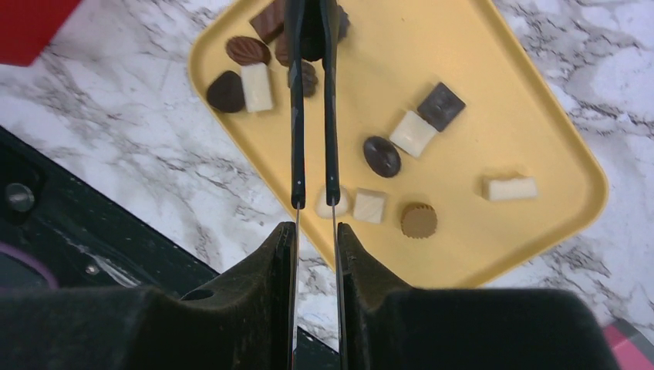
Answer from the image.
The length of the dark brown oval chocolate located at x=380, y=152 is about four centimetres.
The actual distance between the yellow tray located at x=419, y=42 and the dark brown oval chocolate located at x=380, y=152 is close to nine centimetres.
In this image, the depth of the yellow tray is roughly twenty-six centimetres.
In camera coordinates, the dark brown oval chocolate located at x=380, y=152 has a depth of twenty-six centimetres.
